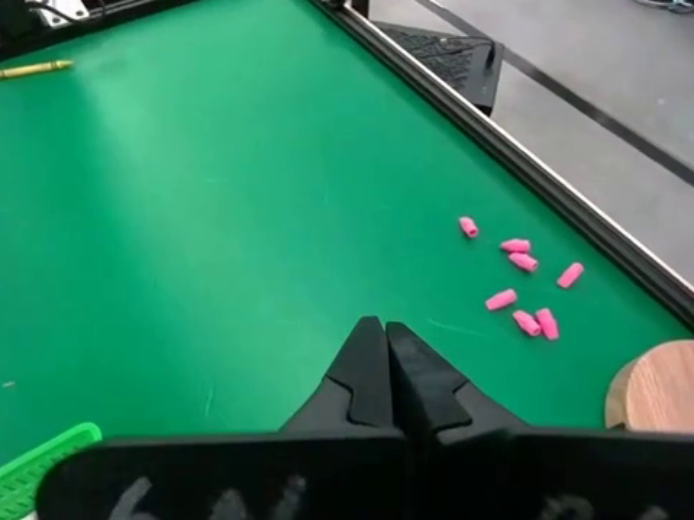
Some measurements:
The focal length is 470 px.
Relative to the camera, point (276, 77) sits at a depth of 658 millimetres.
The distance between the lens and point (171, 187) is 537 millimetres.
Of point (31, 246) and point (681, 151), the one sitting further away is point (681, 151).
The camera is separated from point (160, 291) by 454 millimetres.
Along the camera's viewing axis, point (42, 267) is 475 millimetres out.
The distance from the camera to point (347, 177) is 536 millimetres.
